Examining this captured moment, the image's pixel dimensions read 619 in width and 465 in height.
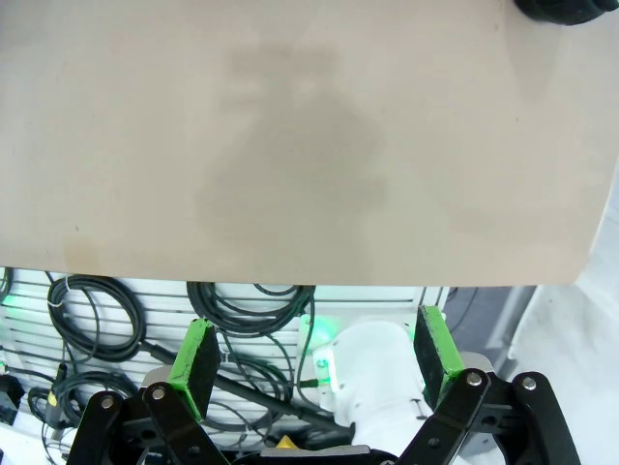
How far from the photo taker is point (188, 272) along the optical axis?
314mm

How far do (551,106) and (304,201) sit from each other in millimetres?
263

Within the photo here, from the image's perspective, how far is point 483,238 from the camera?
32.6 centimetres

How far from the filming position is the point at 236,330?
51.2 centimetres

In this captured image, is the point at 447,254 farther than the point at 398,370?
No

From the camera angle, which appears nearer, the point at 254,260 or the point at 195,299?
the point at 254,260

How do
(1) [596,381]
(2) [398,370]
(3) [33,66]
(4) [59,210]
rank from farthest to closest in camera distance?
(1) [596,381] → (2) [398,370] → (4) [59,210] → (3) [33,66]

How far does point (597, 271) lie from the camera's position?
3.485 ft

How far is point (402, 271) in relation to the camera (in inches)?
13.11

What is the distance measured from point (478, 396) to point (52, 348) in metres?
0.71

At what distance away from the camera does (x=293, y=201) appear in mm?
293

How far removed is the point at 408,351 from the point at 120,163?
46.0 centimetres

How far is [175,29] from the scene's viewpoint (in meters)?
0.22

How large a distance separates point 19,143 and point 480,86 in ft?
1.40

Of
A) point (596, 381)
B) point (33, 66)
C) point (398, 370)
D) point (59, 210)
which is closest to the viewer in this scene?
point (33, 66)

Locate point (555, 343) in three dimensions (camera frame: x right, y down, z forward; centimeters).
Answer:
(111.9, 46.4, 126.9)

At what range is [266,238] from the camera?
0.31 metres

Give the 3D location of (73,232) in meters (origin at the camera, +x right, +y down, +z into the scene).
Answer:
(-0.229, -0.009, 0.285)

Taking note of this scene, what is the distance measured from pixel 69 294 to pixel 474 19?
25.34 inches

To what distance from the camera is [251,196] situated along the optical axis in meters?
0.29

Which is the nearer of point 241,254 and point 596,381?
point 241,254

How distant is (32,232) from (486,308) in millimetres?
1725

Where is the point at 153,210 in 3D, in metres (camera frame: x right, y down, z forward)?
(-0.137, -0.027, 0.286)
